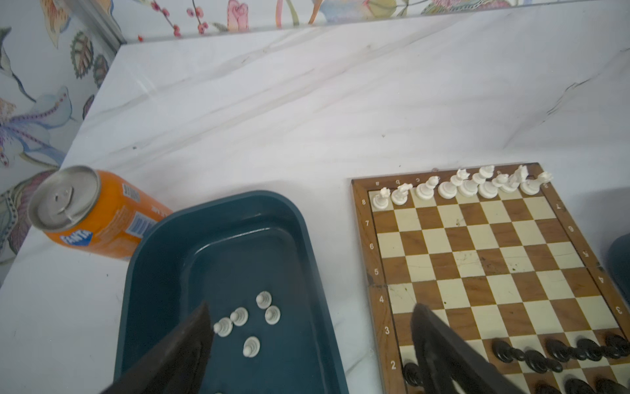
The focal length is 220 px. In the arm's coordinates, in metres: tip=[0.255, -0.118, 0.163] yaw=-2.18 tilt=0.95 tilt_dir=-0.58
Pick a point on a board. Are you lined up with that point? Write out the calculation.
Board: at (495, 260)
Where the gripper would land if it went straight down: (316, 317)
Error right in the image ≈ 0.191 m
Error up in the image ≈ 0.048 m
Image right, in the arm's axes = (cos(yaw), sin(yaw)) = (cos(-2.18), sin(-2.18)) = (-0.572, -0.820)
Image up, in the arm's axes = (-sin(yaw), cos(yaw)) = (0.820, -0.572)
Move = error right × image right + error up × image up = 0.191 × (-0.572, -0.820) + 0.048 × (0.820, -0.572) = (-0.070, -0.184) m
Target = tip + move = (0.255, -0.118) + (-0.070, -0.184) = (0.185, -0.302) m
Length of the move = √((-0.070)² + (-0.184)²) = 0.197 m
Lined up (within 0.02 m)? 0.197 ≥ 0.02, so no
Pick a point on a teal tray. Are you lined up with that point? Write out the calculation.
Teal tray: at (230, 248)
Where the gripper would land if it went straight down: (316, 317)
Error right in the image ≈ -0.100 m
Error up in the image ≈ 0.069 m
Image right, in the arm's axes = (cos(yaw), sin(yaw)) = (cos(-2.18), sin(-2.18)) = (-0.572, -0.820)
Image up, in the arm's axes = (-sin(yaw), cos(yaw)) = (0.820, -0.572)
Move = error right × image right + error up × image up = -0.100 × (-0.572, -0.820) + 0.069 × (0.820, -0.572) = (0.114, 0.043) m
Target = tip + move = (0.255, -0.118) + (0.114, 0.043) = (0.369, -0.075) m
Length of the move = √(0.114² + 0.043²) = 0.122 m
Lined up (within 0.02 m)? 0.122 ≥ 0.02, so no
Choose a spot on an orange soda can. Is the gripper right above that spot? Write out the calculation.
Orange soda can: at (93, 212)
Where the gripper would land if it went straight down: (316, 317)
Error right in the image ≈ -0.170 m
Error up in the image ≈ 0.069 m
Image right, in the arm's axes = (cos(yaw), sin(yaw)) = (cos(-2.18), sin(-2.18)) = (-0.572, -0.820)
Image up, in the arm's axes = (-sin(yaw), cos(yaw)) = (0.820, -0.572)
Move = error right × image right + error up × image up = -0.170 × (-0.572, -0.820) + 0.069 × (0.820, -0.572) = (0.154, 0.100) m
Target = tip + move = (0.255, -0.118) + (0.154, 0.100) = (0.409, -0.018) m
Length of the move = √(0.154² + 0.100²) = 0.184 m
Lined up (within 0.02 m)? 0.184 ≥ 0.02, so no
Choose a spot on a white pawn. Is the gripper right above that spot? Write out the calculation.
White pawn: at (425, 192)
Where the gripper would land if it went straight down: (316, 317)
Error right in the image ≈ 0.131 m
Error up in the image ≈ 0.121 m
Image right, in the arm's axes = (cos(yaw), sin(yaw)) = (cos(-2.18), sin(-2.18)) = (-0.572, -0.820)
Image up, in the arm's axes = (-sin(yaw), cos(yaw)) = (0.820, -0.572)
Move = error right × image right + error up × image up = 0.131 × (-0.572, -0.820) + 0.121 × (0.820, -0.572) = (0.024, -0.177) m
Target = tip + move = (0.255, -0.118) + (0.024, -0.177) = (0.279, -0.295) m
Length of the move = √(0.024² + (-0.177)²) = 0.179 m
Lined up (within 0.02 m)? 0.179 ≥ 0.02, so no
